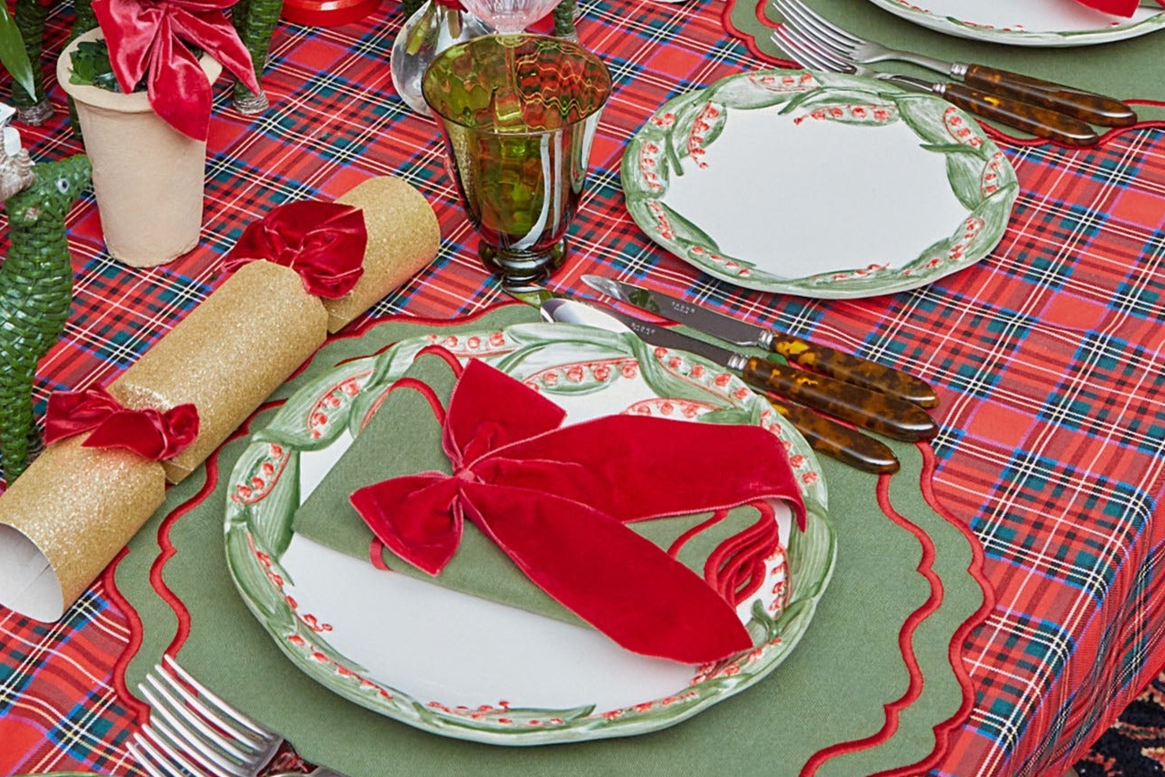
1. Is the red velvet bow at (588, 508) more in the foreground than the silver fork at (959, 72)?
Yes.
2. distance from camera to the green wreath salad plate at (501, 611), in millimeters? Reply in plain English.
The estimated depth of the green wreath salad plate at (501, 611) from the camera is 1383 millimeters.
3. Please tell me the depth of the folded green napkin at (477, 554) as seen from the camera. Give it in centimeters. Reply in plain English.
The z-distance from the camera to the folded green napkin at (477, 554) is 140.5 centimeters.
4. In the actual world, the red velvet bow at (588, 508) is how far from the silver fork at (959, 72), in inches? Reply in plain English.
In the real scene, the red velvet bow at (588, 508) and the silver fork at (959, 72) are separated by 18.7 inches, point to point.
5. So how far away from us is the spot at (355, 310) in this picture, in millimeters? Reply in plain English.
The spot at (355, 310) has a depth from the camera of 1575 millimeters.
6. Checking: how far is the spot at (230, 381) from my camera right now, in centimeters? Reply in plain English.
The spot at (230, 381) sits 148.9 centimeters from the camera.
